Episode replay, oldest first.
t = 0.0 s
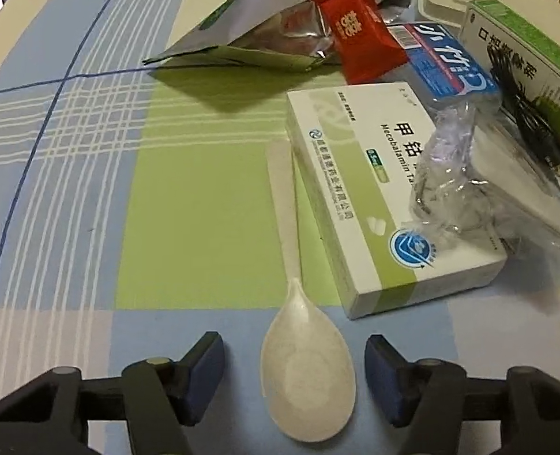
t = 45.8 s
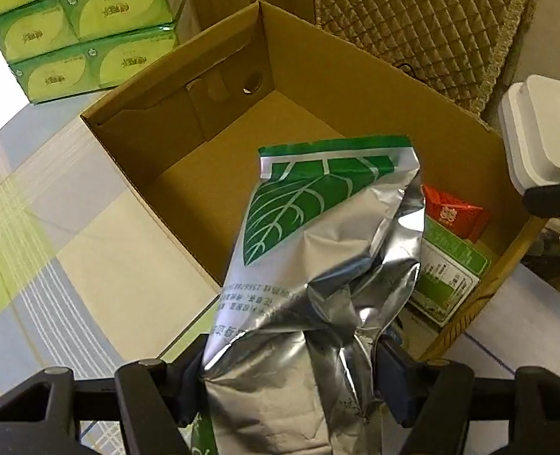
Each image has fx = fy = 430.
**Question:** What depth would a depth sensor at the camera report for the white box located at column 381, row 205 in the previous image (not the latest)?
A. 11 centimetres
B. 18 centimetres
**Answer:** B

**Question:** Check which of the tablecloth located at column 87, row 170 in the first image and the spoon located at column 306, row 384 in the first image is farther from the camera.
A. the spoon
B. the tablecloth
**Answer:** B

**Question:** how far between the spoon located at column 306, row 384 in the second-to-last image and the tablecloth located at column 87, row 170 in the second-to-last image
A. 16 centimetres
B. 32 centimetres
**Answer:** A

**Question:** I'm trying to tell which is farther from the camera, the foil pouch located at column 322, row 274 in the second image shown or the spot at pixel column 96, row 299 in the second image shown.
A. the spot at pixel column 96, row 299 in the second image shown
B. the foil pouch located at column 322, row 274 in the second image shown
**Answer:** A

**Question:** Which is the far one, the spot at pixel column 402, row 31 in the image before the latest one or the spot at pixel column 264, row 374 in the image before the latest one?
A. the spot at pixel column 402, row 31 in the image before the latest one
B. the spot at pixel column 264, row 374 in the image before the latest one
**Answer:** A

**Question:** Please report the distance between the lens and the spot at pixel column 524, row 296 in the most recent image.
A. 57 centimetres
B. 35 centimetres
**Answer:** B

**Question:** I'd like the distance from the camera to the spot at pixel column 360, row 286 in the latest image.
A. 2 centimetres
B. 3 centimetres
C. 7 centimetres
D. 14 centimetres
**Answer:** D

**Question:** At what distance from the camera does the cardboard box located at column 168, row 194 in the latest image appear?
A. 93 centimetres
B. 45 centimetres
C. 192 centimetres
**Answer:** B

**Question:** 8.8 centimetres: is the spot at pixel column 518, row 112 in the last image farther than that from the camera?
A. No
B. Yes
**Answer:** B

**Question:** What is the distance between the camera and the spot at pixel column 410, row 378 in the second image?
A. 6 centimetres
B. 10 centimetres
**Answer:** B

